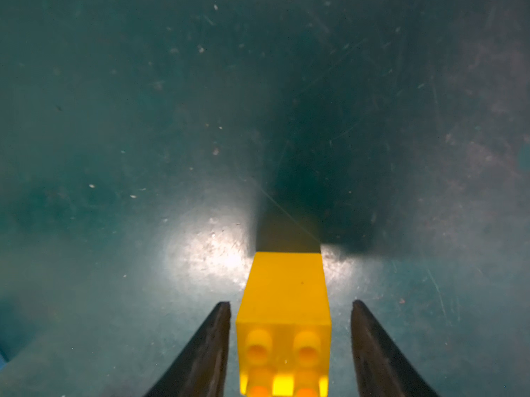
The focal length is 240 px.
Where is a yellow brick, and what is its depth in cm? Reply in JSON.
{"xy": [286, 286], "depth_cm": 9.1}
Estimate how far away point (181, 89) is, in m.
0.099
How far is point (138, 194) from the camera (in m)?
0.111
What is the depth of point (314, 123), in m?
0.099
